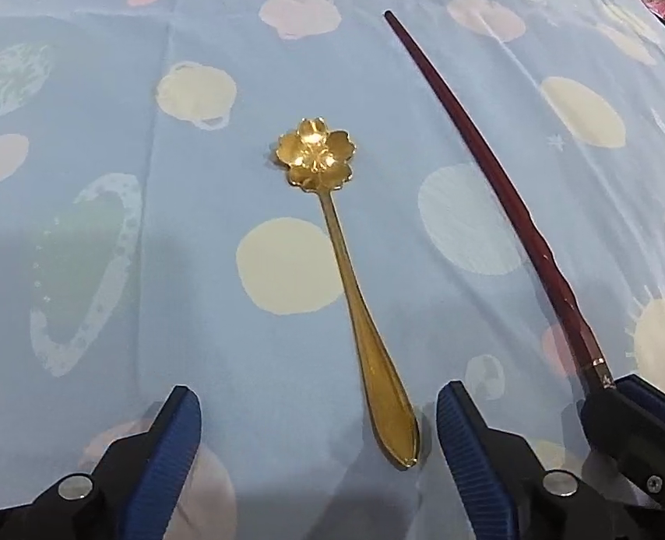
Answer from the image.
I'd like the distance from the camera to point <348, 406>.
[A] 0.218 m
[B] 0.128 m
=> [B] 0.128 m
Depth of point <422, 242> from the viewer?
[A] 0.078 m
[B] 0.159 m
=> [B] 0.159 m
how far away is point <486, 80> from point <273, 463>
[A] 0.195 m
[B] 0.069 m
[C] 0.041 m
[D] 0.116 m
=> [A] 0.195 m
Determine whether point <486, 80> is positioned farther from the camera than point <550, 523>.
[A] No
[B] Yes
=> [B] Yes
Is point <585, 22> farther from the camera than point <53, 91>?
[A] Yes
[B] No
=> [A] Yes
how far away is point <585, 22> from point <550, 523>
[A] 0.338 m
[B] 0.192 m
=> [A] 0.338 m
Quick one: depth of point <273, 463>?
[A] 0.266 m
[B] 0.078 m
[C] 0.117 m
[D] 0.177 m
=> [C] 0.117 m
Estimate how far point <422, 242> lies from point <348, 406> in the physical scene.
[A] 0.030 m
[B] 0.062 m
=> [B] 0.062 m
